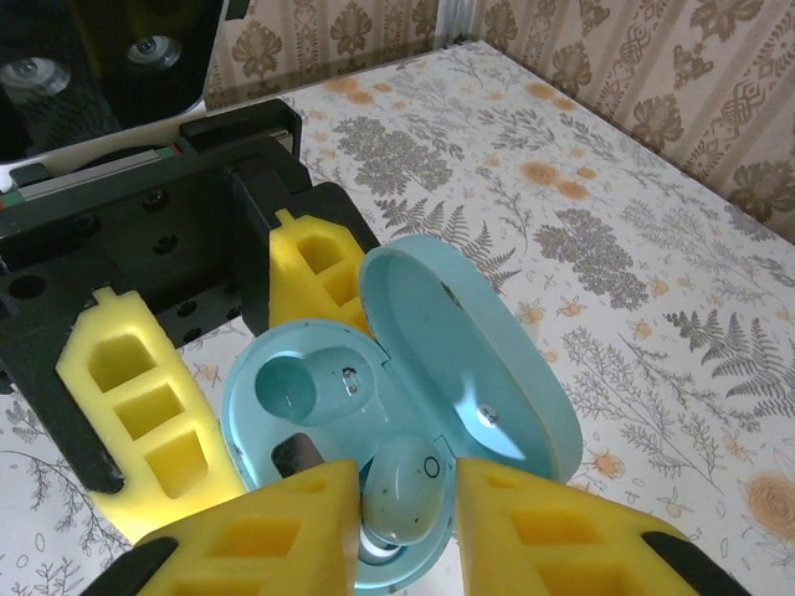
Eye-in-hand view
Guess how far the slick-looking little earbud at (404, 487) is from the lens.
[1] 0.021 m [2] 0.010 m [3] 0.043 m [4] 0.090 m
4
